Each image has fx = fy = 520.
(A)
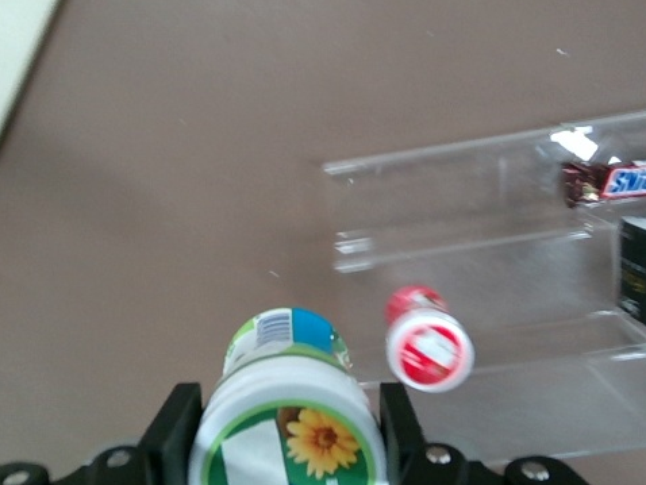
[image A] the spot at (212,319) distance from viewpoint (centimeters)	55
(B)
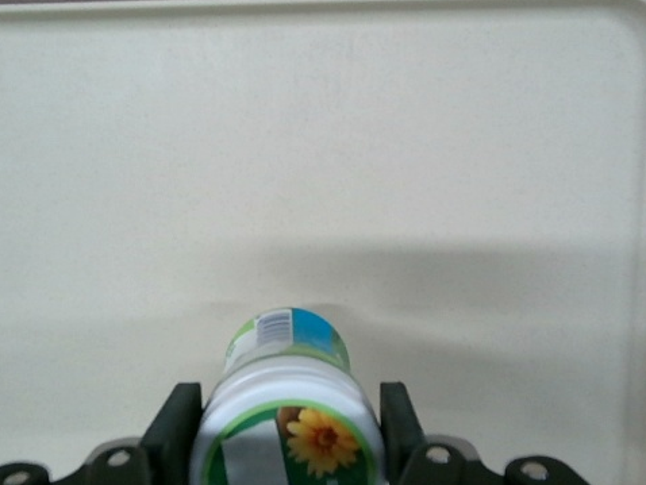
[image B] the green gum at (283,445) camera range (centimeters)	13
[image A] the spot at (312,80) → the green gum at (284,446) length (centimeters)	41
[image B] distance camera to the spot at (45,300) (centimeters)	26
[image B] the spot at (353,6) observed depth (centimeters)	23
